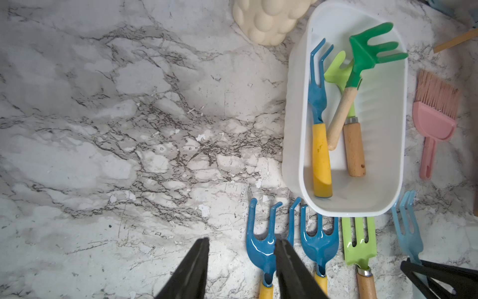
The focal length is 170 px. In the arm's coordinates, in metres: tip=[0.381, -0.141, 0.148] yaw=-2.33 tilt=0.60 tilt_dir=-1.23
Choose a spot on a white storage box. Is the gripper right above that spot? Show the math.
White storage box: pixel (364, 196)
Where the gripper would land: (211, 198)
Offset right in the image ≈ 0.216 m
Offset up in the image ≈ -0.002 m
Image right, in the arm's axes = (cos(yaw), sin(yaw)) = (cos(-2.33), sin(-2.33)) = (-0.688, -0.725)
Image up, in the arm's axes = (-sin(yaw), cos(yaw)) = (0.725, -0.688)
Move = offset right × image right + offset up × image up = 0.216 × (-0.688, -0.725) + (-0.002) × (0.725, -0.688) = (-0.150, -0.155) m
Goal = tip + move = (0.381, -0.141) + (-0.150, -0.155) = (0.231, -0.296) m
Distance to move = √((-0.150)² + (-0.155)²) = 0.216 m
Lined up (within 0.02 m)? 0.216 ≥ 0.02, so no
